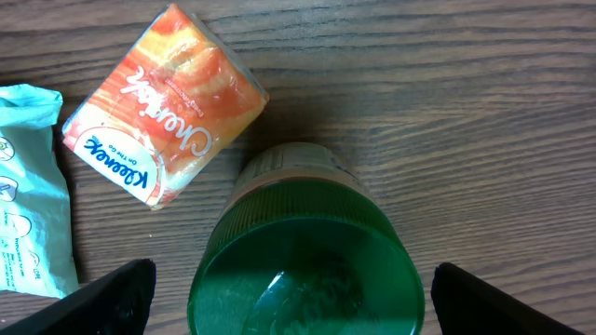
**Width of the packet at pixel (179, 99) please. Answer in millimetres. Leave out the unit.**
50

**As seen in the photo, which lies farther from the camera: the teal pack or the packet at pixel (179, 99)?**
teal pack

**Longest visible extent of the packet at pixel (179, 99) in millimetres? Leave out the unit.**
75

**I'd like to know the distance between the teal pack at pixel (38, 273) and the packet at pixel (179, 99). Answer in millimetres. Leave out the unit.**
115

